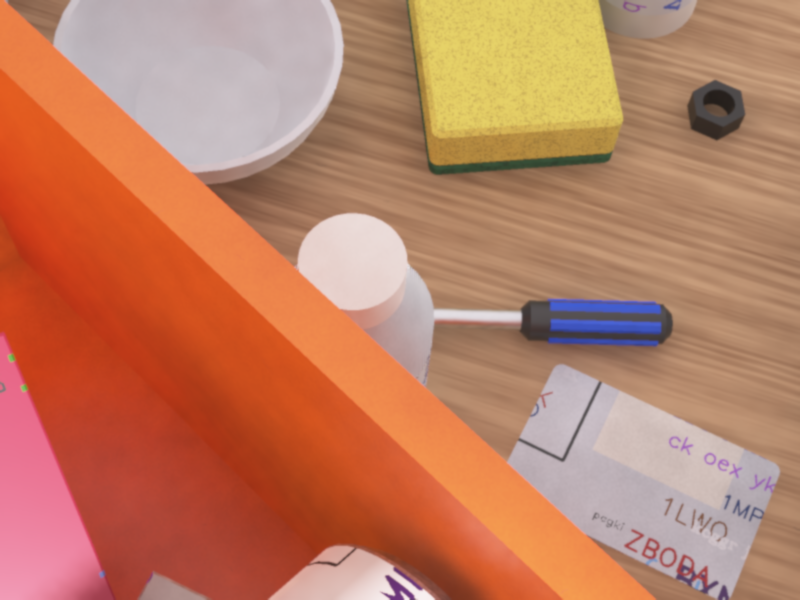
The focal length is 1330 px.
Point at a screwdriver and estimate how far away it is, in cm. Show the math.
Position in the image: (570, 321)
Edge pixels: (552, 342), (553, 299)
Apparent size = sqrt((553 - 552)^2 + (342 - 299)^2) = 43 px
Real size ≈ 1.5 cm
Depth = focal length * real size / apparent size = 1330 * 1.5 / 43 = 46.4 cm
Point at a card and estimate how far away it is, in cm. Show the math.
Position in the image: (645, 480)
Edge pixels: (526, 423), (754, 535)
Apparent size = sqrt((754 - 526)^2 + (535 - 423)^2) = 254 px
Real size ≈ 8.6 cm
Depth = focal length * real size / apparent size = 1330 * 8.6 / 254 = 45.0 cm
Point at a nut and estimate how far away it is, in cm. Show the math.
Position in the image: (718, 98)
Edge pixels: (690, 99), (741, 120)
Apparent size = sqrt((741 - 690)^2 + (120 - 99)^2) = 55 px
Real size ≈ 2.1 cm
Depth = focal length * real size / apparent size = 1330 * 2.1 / 55 = 50.8 cm
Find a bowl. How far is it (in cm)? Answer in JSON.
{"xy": [211, 73], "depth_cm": 52.4}
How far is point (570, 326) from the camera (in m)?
0.468
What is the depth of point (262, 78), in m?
0.523
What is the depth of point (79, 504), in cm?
44.6
